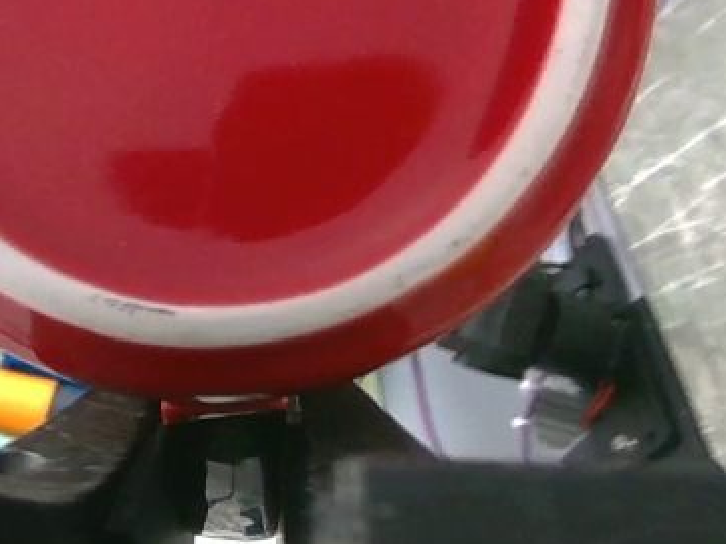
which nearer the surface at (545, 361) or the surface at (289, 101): the surface at (289, 101)
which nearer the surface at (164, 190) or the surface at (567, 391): the surface at (164, 190)
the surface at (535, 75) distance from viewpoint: 3.0 inches
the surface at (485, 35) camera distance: 3.0 inches
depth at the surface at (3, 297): 2.8 inches
